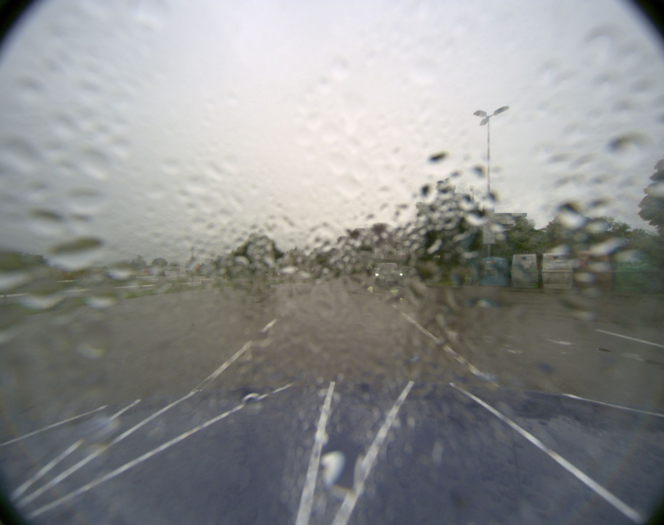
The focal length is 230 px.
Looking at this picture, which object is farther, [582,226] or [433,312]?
[582,226]

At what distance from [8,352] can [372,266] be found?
3915 cm

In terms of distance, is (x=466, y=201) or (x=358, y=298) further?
(x=466, y=201)

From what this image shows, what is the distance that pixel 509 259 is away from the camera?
43.9 ft

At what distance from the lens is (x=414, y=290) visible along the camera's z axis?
46.6 ft

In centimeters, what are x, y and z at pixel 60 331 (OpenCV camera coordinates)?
(-710, 173, 607)

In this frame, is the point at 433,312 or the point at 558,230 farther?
the point at 558,230

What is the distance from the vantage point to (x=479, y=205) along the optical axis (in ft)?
56.3

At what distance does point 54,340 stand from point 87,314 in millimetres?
3614

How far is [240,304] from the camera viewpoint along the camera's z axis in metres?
10.1

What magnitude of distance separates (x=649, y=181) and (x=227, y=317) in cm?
2060

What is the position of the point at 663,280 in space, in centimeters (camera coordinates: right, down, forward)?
(1232, 56, 870)

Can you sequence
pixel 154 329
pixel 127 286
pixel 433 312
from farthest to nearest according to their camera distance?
pixel 127 286 → pixel 433 312 → pixel 154 329

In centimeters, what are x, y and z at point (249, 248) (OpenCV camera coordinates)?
(-863, -168, 2394)

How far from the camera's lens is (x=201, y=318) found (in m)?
7.44

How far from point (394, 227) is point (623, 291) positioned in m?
58.4

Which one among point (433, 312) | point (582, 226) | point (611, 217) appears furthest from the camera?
point (611, 217)

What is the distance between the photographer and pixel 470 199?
16.3 m

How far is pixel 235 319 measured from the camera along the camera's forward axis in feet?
23.8

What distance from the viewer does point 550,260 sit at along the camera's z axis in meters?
10.8

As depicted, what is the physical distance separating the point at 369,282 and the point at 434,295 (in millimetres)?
10049

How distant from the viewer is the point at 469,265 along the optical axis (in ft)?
150

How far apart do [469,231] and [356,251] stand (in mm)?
30127
